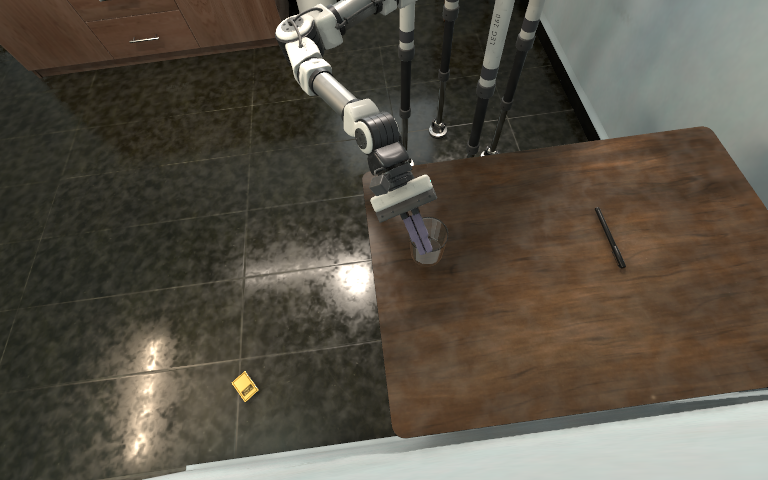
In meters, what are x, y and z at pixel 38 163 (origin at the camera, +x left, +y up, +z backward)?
(1.875, 0.415, -2.022)

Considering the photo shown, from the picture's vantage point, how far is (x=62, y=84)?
230.1 centimetres

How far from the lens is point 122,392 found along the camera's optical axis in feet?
4.801

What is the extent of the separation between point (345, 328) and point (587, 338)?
38.71 inches

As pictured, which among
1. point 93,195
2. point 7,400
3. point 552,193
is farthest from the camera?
point 93,195

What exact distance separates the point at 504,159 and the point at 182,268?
4.819 ft

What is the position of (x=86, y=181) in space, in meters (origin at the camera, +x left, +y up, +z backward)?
(1.555, 0.306, -1.948)

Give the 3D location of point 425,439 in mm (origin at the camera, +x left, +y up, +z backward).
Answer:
(-117, -562, -1049)

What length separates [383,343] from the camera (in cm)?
75.4

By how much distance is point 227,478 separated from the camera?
61.9 centimetres

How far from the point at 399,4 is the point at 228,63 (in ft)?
5.931

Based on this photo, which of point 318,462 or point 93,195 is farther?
point 93,195

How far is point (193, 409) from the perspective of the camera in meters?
1.421

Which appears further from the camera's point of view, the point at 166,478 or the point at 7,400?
the point at 7,400

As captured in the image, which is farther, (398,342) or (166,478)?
(166,478)

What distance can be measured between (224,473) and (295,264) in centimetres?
97.2

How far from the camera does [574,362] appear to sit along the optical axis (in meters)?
0.718

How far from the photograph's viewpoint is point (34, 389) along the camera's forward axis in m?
1.487

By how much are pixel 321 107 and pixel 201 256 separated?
102.6 cm

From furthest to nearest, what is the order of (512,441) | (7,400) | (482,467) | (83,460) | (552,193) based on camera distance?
(7,400), (83,460), (552,193), (512,441), (482,467)

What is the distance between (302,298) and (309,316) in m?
0.087

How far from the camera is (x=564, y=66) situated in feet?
6.598

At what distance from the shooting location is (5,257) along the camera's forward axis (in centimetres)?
176.9
